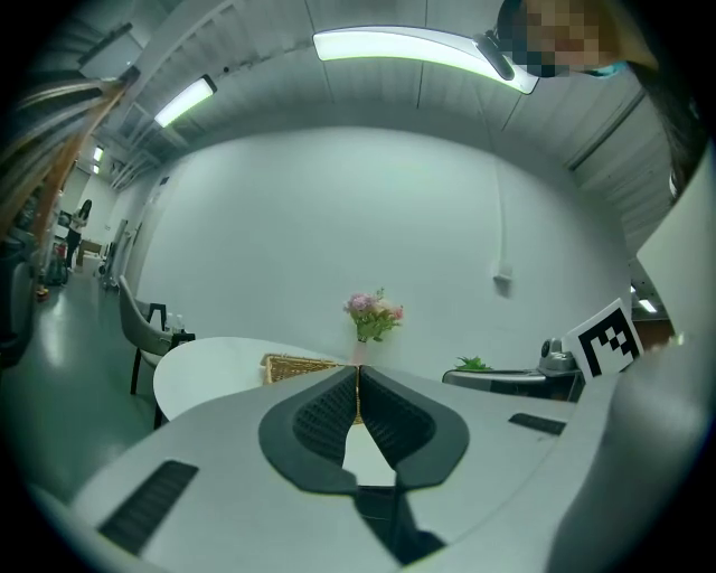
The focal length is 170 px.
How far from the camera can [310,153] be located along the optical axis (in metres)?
0.993

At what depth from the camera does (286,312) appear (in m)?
0.816

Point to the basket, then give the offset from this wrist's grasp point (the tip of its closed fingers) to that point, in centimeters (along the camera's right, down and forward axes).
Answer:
(294, 365), offset (-16.2, 14.4, 26.5)

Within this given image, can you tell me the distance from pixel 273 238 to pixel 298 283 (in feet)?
1.063

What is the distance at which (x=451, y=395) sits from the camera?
64 mm

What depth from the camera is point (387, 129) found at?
967mm

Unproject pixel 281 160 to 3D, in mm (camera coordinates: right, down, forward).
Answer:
(-565, -917, 1019)

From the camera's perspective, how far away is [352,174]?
0.915m

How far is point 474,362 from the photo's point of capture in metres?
0.540

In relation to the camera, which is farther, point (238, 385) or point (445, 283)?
point (445, 283)

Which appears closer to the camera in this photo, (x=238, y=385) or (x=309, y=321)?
(x=238, y=385)

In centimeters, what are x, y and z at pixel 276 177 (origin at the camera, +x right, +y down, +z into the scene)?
(-56.1, -74.4, 98.9)

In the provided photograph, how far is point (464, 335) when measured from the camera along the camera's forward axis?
0.703 m

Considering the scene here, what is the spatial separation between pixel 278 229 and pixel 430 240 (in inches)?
33.04

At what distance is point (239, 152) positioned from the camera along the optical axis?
3.715ft

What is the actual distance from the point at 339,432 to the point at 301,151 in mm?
1464

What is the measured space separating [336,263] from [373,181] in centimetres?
53.2

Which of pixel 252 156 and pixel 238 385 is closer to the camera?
pixel 238 385
